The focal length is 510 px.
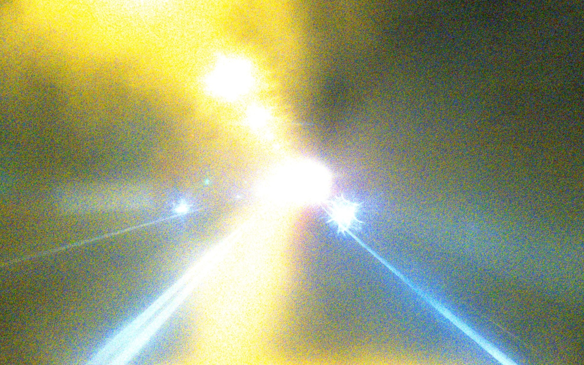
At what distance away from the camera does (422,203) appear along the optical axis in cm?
1384

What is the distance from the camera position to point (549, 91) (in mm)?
7031

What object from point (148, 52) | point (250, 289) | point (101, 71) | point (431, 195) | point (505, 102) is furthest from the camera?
point (101, 71)

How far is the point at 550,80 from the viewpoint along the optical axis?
6.93 m

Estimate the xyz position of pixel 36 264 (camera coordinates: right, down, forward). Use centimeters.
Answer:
(-495, 151, 987)

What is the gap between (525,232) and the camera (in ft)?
25.0

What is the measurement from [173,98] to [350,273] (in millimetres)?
14576

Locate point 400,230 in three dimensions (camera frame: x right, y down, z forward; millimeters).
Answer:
(3199, 1344, 14951)

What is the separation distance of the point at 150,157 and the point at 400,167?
1309 cm

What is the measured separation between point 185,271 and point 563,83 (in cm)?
609

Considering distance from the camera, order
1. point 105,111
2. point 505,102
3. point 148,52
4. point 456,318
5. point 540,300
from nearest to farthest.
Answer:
1. point 456,318
2. point 540,300
3. point 505,102
4. point 148,52
5. point 105,111

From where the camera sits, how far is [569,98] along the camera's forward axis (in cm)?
660

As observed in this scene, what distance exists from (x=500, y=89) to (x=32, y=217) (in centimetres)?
1571

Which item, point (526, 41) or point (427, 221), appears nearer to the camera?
point (526, 41)

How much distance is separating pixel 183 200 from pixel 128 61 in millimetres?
16059

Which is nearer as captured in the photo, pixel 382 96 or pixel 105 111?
pixel 382 96

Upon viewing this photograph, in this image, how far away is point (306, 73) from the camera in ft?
57.1

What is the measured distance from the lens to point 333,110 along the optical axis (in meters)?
26.2

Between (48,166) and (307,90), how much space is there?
10456 millimetres

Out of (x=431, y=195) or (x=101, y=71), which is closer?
(x=431, y=195)

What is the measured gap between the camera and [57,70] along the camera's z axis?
16.3 m

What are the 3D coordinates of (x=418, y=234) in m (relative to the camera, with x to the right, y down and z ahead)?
(3.47, 1.35, 13.83)

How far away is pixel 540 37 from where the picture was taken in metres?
7.11
